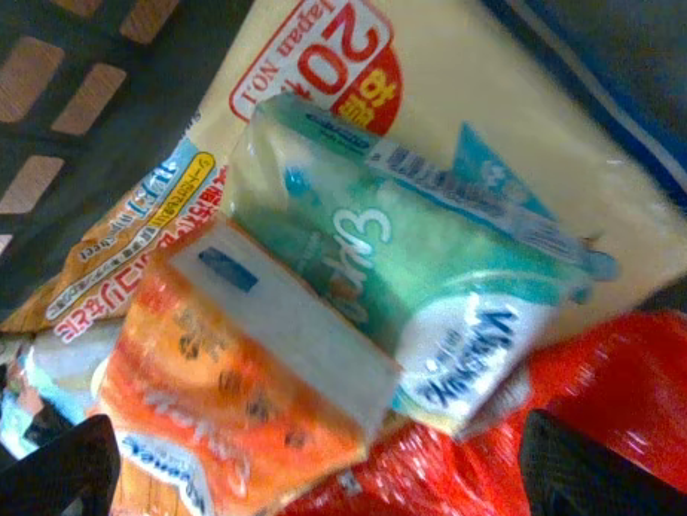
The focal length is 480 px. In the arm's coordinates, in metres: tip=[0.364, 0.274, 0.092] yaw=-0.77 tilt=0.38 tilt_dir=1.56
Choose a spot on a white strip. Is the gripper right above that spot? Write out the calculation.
White strip: pixel (289, 330)
Going straight down, the gripper lands at: (317, 439)
Offset right in the picture ≈ -0.006 m
Offset up in the picture ≈ 0.022 m
Picture right, in the arm's axes = (cos(yaw), sin(yaw)) = (cos(-0.77), sin(-0.77)) = (0.718, -0.696)
Picture up, in the arm's axes = (-sin(yaw), cos(yaw)) = (0.696, 0.718)
Move = offset right · picture right + offset up · picture up = -0.006 · (0.718, -0.696) + 0.022 · (0.696, 0.718) = (0.011, 0.020) m
New position = tip + move = (0.364, 0.274) + (0.011, 0.020) = (0.375, 0.294) m
Distance to move = √(0.011² + 0.020²) = 0.023 m
Lined up (within 0.02 m)? 0.023 ≥ 0.02, so no
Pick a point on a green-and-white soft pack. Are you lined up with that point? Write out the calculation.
Green-and-white soft pack: pixel (442, 268)
Going straight down, the gripper lands at: (317, 439)
Offset right in the picture ≈ 0.022 m
Offset up in the picture ≈ 0.034 m
Picture right, in the arm's axes = (cos(yaw), sin(yaw)) = (cos(-0.77), sin(-0.77)) = (0.718, -0.696)
Picture up, in the arm's axes = (-sin(yaw), cos(yaw)) = (0.696, 0.718)
Move = offset right · picture right + offset up · picture up = 0.022 · (0.718, -0.696) + 0.034 · (0.696, 0.718) = (0.039, 0.009) m
New position = tip + move = (0.364, 0.274) + (0.039, 0.009) = (0.403, 0.283) m
Distance to move = √(0.039² + 0.009²) = 0.040 m
Lined up (within 0.02 m)? 0.040 ≥ 0.02, so no
